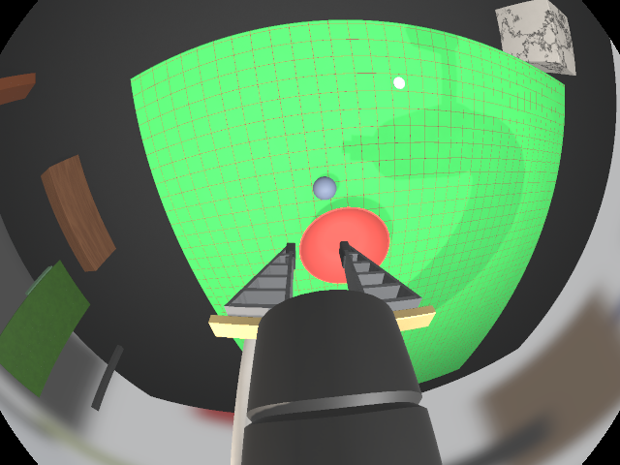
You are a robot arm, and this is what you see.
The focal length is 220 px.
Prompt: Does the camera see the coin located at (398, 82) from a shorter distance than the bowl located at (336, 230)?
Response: Yes

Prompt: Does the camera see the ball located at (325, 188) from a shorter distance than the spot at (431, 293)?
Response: Yes

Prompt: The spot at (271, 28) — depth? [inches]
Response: From the lens, the spot at (271, 28) is about 9 inches away.

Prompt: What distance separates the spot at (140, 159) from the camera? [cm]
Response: The spot at (140, 159) has a depth from the camera of 92 centimeters.

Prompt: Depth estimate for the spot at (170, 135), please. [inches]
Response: The spot at (170, 135) is at a depth of 12 inches.

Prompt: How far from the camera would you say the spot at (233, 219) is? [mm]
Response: Looking through the camera, the spot at (233, 219) is about 386 millimeters away.

